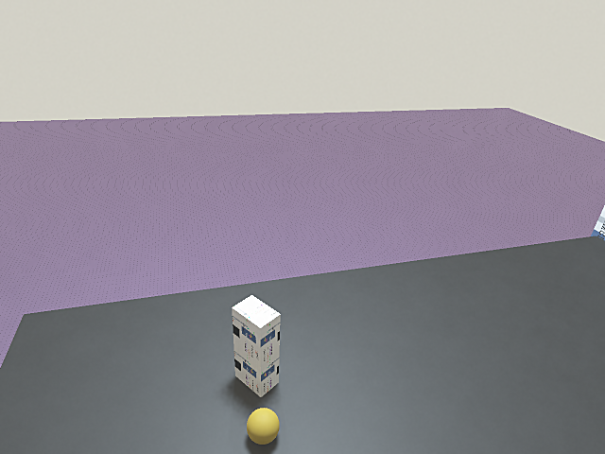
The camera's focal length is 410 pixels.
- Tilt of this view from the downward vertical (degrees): 60
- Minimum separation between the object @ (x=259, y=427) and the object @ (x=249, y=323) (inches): 1.4
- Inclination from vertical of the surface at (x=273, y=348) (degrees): 0
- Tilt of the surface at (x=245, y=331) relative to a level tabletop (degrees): 90
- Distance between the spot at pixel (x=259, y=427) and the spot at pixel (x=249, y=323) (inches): 4.6
